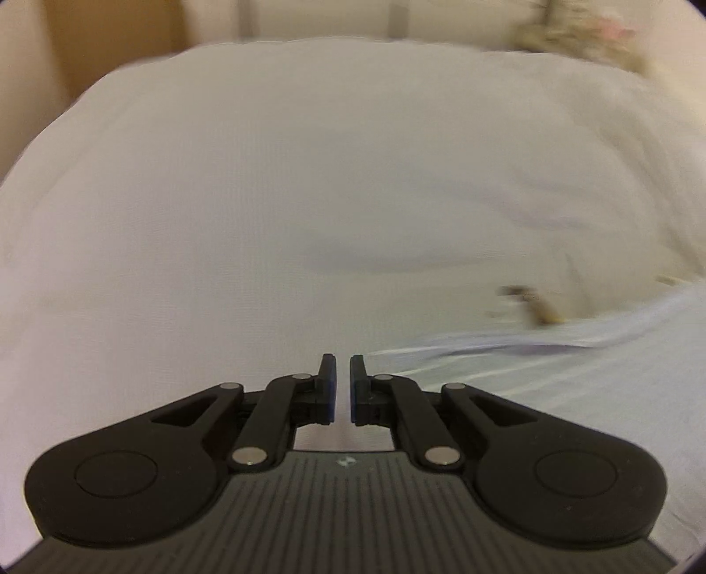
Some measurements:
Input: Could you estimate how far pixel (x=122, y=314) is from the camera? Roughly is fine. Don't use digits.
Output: Nine inches
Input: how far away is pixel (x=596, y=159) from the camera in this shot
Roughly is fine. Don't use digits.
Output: Fifteen inches
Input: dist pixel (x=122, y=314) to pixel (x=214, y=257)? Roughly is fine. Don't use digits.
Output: Four inches
